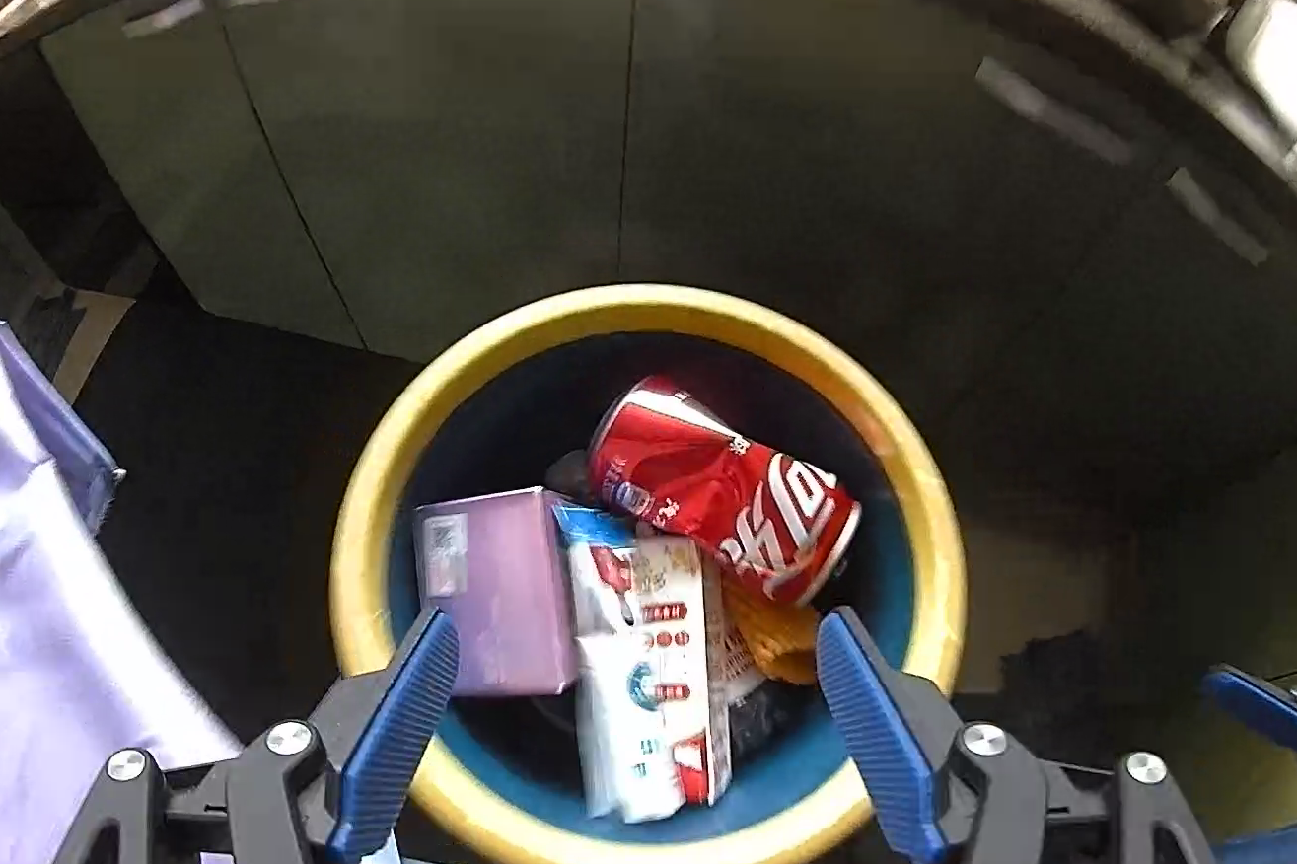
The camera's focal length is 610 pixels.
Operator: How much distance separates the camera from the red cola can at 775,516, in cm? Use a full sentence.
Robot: The distance between the lens and the red cola can at 775,516 is 22.7 cm.
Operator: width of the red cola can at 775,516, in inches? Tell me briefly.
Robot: The red cola can at 775,516 measures 1.8 in across.
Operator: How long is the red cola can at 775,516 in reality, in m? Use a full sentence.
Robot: In real life, the red cola can at 775,516 is about 0.111 m long.
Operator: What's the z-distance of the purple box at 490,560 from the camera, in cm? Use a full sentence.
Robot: Relative to the camera, the purple box at 490,560 sits at a depth of 22.3 cm.
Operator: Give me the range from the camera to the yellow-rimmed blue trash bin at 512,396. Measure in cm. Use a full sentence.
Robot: In this image, the depth of the yellow-rimmed blue trash bin at 512,396 is roughly 24.8 cm.
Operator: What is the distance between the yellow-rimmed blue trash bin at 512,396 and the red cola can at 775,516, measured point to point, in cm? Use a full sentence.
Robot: The red cola can at 775,516 lies at a distance from the yellow-rimmed blue trash bin at 512,396 of about 11.7 cm.
